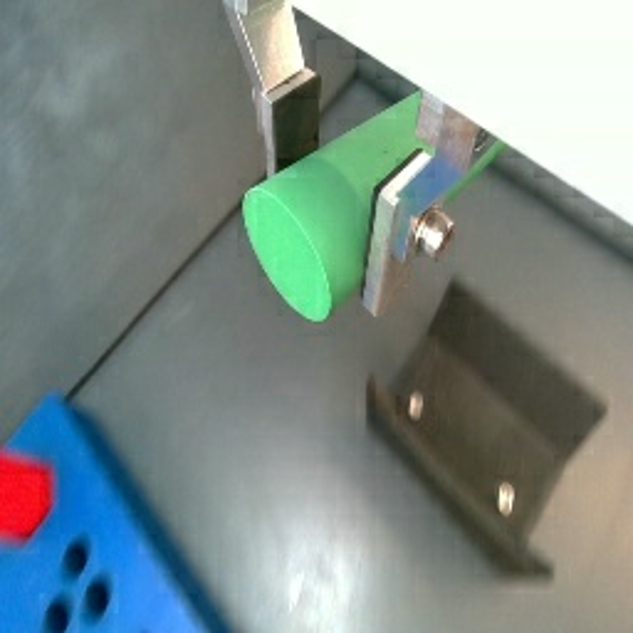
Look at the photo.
farther from viewpoint the surface at (327, 184) vs the surface at (144, 211) = The surface at (144, 211).
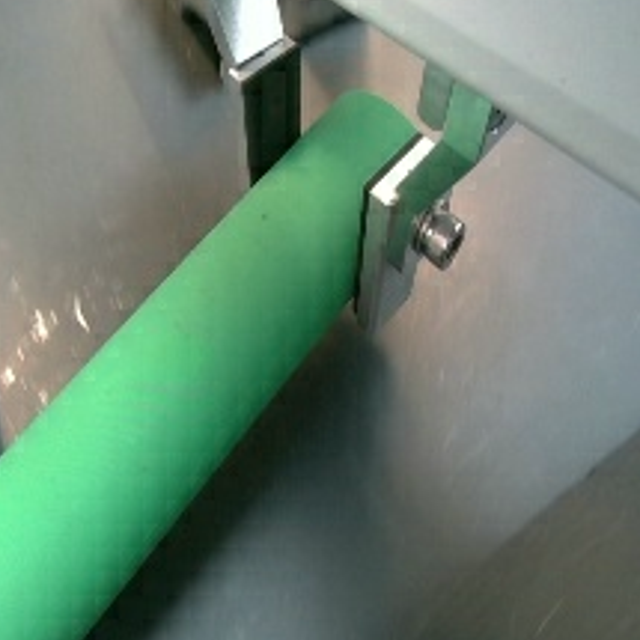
farther from viewpoint the surface at (471, 352) vs the surface at (4, 471) = The surface at (471, 352).
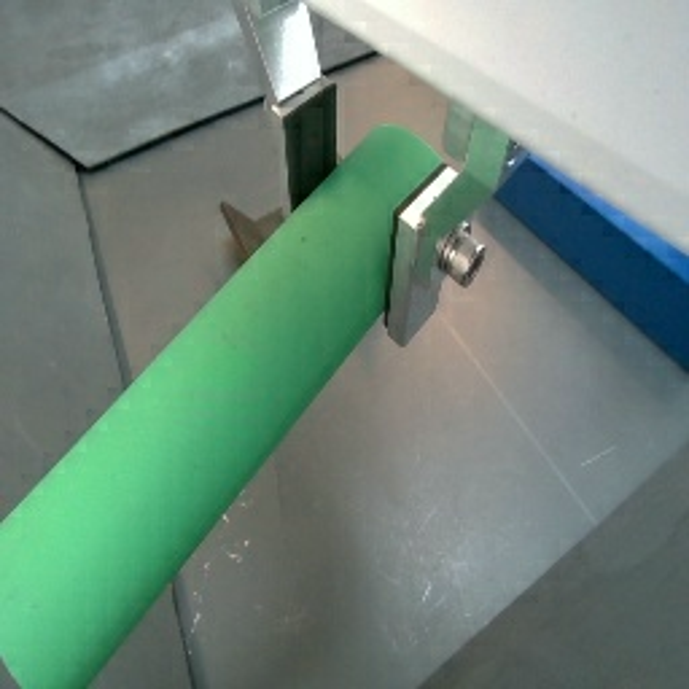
farther from viewpoint the surface at (278, 520) vs the surface at (92, 625) = The surface at (278, 520).
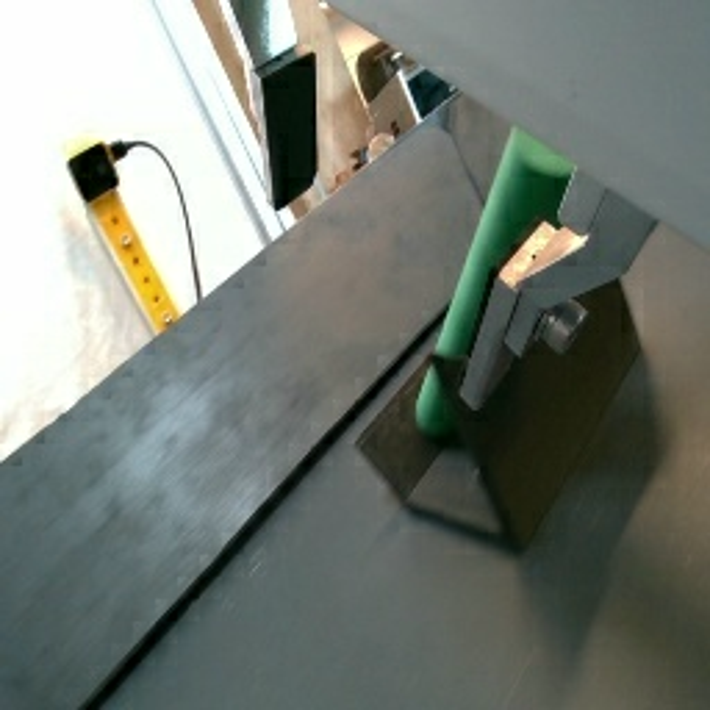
farther from viewpoint the surface at (295, 234) vs the surface at (700, 281) = The surface at (295, 234).
